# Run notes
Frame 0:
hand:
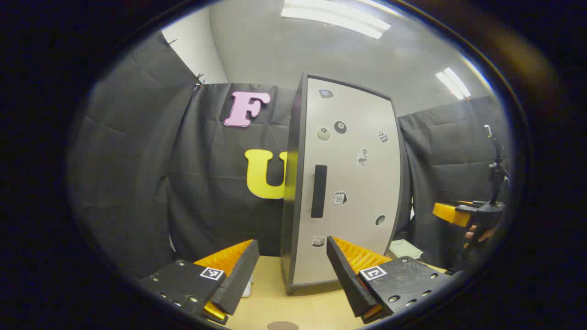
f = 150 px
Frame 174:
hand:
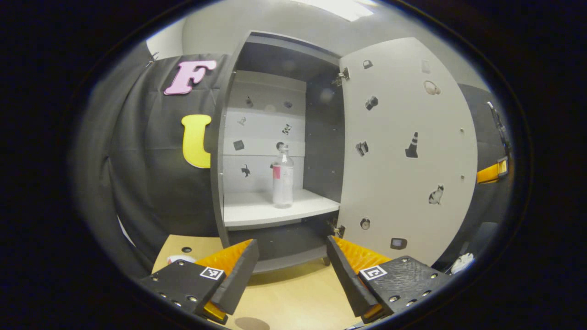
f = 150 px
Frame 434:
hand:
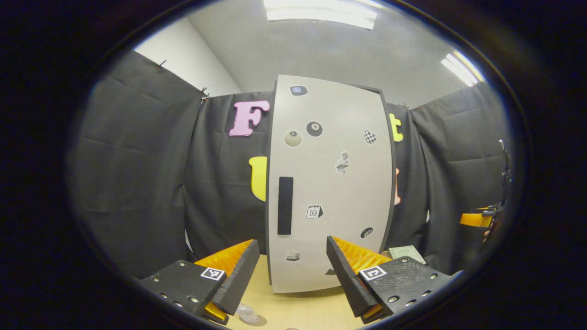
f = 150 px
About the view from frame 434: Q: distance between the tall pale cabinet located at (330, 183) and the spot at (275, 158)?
That's roughly 0.184m.
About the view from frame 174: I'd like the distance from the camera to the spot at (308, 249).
Looks like 0.447m.
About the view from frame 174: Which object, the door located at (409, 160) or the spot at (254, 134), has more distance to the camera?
The spot at (254, 134) is farther.
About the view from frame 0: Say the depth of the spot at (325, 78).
I'd estimate 0.468m.
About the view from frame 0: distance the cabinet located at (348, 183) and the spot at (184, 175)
About 0.899m.
